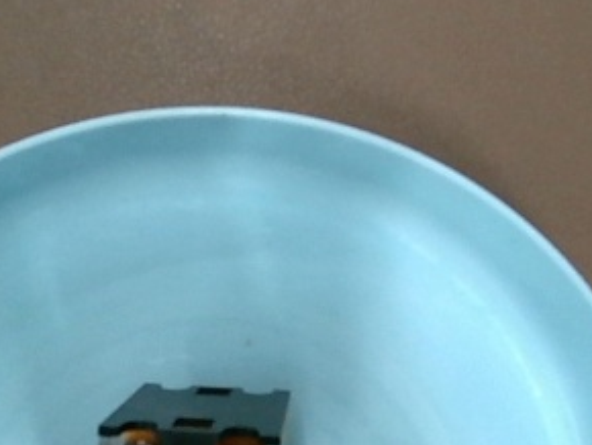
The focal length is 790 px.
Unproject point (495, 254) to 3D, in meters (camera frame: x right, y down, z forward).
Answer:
(0.039, 0.006, 0.157)

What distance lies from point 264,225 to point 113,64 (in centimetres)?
4.4

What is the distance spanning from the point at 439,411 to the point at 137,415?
67 millimetres

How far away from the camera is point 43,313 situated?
0.153 meters

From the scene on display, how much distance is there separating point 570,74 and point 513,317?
0.054 m

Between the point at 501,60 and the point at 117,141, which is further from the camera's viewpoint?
the point at 501,60

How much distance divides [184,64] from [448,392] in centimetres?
8.6

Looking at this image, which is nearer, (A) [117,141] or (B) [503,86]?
(A) [117,141]

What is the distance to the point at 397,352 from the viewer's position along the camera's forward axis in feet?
0.531

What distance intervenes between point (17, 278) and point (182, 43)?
57 millimetres

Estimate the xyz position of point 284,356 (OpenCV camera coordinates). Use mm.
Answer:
(-2, 27, 160)

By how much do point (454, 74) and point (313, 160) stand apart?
0.038 m

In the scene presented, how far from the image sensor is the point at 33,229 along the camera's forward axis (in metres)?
0.150

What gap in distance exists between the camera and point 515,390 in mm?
164

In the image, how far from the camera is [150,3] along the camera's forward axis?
0.520 feet

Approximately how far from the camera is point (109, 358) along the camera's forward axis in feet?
0.509

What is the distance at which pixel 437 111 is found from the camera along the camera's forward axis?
0.168m

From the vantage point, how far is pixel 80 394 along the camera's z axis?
0.508 ft

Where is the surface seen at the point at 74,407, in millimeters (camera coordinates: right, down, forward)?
(-44, 37, 155)

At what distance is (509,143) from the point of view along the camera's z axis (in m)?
0.171
